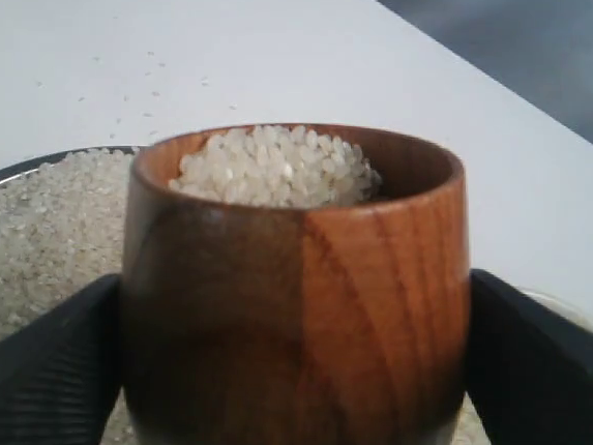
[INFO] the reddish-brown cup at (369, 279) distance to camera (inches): 3
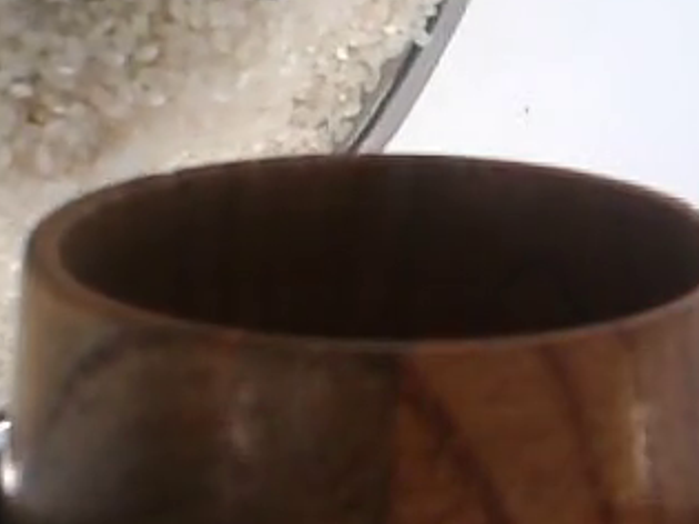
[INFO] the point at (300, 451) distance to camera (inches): 3
